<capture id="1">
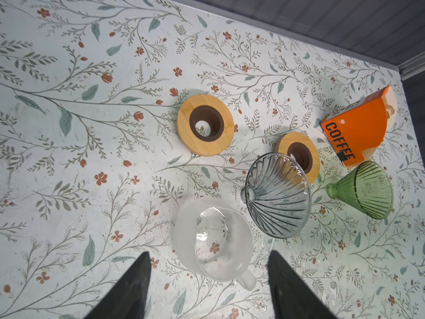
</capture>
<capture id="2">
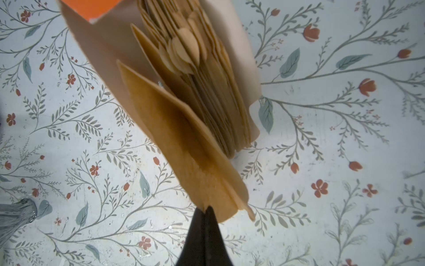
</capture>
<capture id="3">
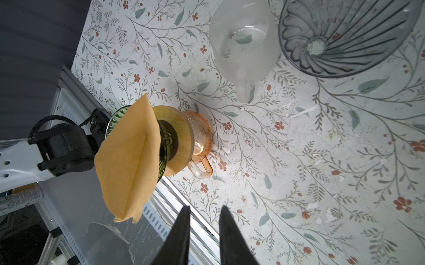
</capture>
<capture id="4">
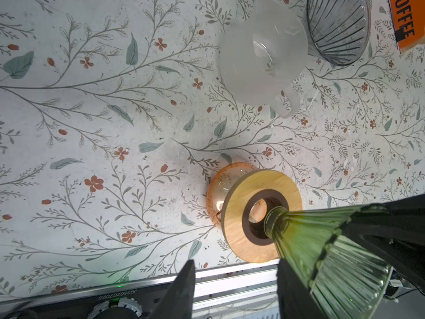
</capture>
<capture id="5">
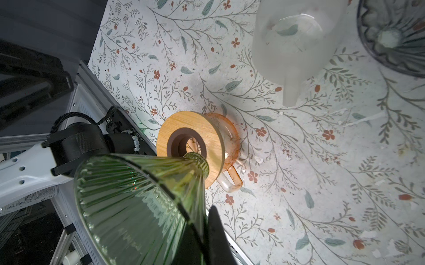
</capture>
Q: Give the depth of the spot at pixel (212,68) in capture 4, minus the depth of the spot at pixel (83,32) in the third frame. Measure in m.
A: -0.142 metres.
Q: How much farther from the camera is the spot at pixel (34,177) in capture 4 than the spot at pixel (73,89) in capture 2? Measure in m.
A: 0.047 metres.
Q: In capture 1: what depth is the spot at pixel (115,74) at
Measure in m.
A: 0.288 metres.
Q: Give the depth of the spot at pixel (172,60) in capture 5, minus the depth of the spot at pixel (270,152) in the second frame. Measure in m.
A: 0.149 metres.
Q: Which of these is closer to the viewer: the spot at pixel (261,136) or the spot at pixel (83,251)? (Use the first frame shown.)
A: The spot at pixel (83,251).
